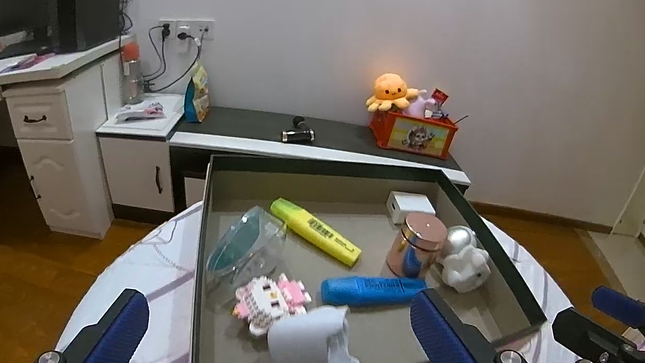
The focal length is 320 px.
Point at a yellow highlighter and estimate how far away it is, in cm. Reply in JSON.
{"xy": [315, 229], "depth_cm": 30.1}
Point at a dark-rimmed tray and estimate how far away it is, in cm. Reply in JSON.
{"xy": [197, 272], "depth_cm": 20.7}
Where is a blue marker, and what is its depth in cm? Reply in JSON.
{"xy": [369, 289], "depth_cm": 24.8}
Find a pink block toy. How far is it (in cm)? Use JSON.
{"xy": [272, 301], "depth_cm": 21.9}
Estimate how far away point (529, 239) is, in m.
1.478
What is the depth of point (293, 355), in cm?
17.7
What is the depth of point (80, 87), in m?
0.868
